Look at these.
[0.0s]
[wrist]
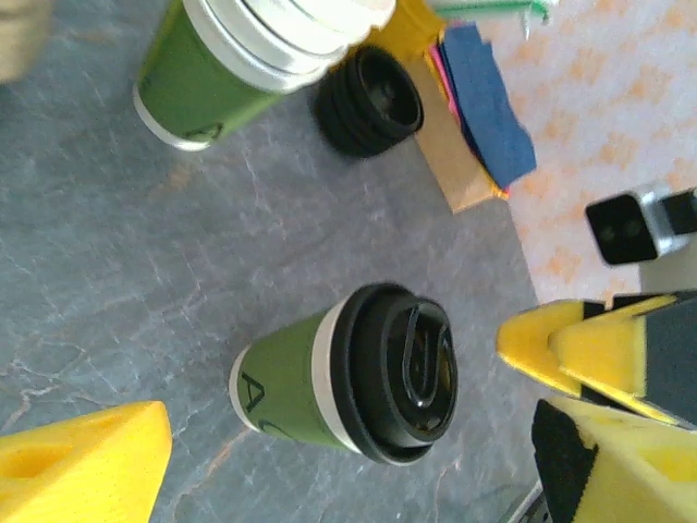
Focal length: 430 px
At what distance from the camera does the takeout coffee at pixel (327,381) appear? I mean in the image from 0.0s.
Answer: 19 centimetres
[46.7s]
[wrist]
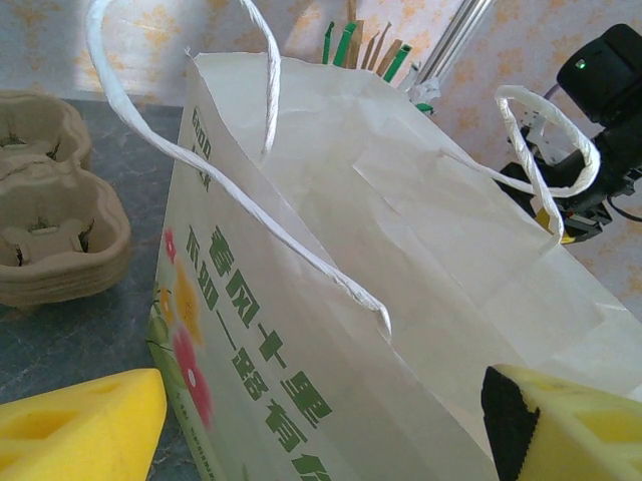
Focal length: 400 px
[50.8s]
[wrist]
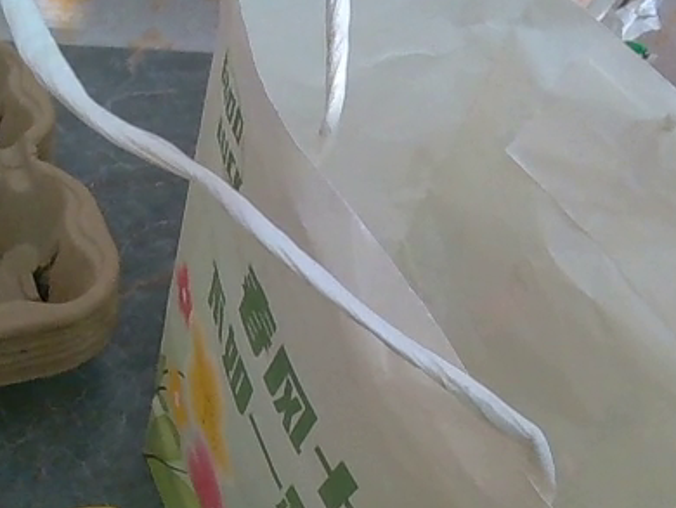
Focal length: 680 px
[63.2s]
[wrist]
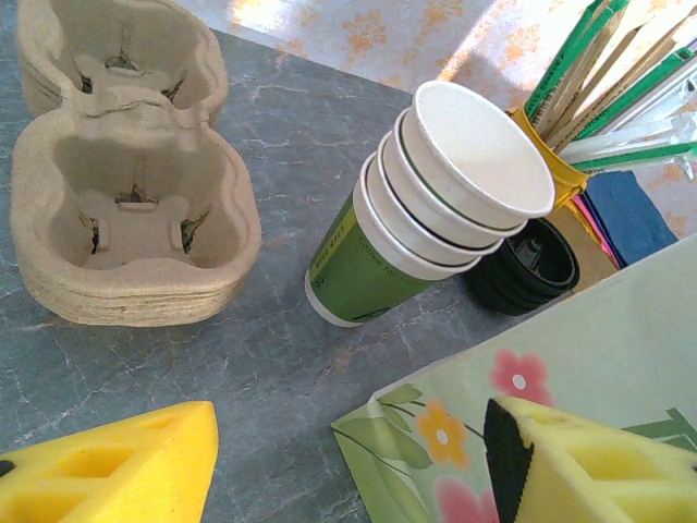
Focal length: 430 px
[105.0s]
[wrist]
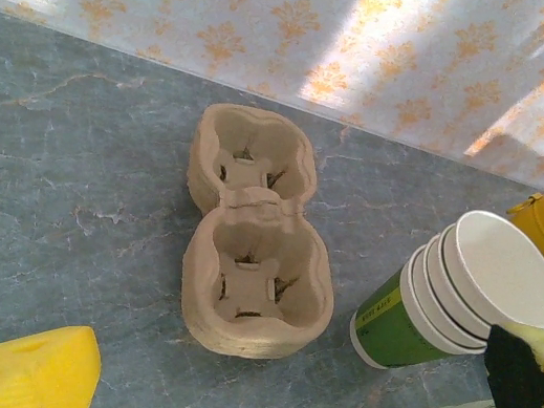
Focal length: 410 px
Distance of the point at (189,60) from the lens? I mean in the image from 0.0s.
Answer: 22 centimetres
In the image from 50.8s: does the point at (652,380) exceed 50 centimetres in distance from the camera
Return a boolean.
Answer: false
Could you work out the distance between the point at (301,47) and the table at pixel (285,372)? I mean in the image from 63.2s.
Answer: 38 centimetres
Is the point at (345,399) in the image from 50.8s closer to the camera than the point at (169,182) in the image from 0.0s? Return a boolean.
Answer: true
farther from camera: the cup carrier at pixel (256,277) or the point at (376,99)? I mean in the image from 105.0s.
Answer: the point at (376,99)
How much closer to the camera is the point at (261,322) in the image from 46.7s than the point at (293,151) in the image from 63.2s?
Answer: 23 centimetres
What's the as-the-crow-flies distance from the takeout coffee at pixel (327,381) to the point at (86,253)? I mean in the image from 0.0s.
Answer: 15 centimetres
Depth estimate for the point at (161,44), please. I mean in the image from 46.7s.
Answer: 54 centimetres
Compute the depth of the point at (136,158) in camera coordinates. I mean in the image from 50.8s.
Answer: 50 centimetres
